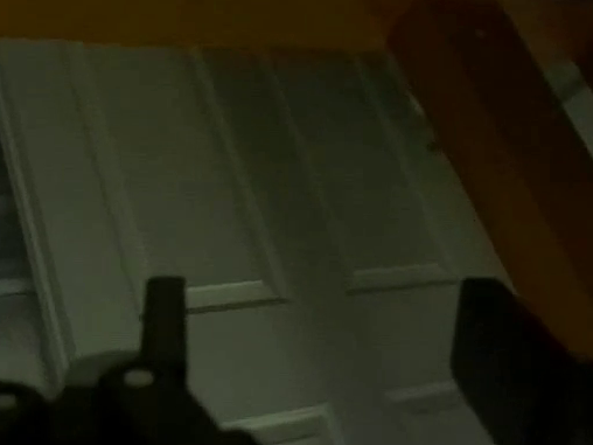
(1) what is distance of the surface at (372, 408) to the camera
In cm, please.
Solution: 141.8
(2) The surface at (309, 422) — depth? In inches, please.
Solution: 53.2
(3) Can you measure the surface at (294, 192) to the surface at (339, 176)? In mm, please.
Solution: 110
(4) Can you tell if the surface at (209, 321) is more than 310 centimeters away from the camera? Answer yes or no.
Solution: no
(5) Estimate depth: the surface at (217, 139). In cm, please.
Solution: 155.5
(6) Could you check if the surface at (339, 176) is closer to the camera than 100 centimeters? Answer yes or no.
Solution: no
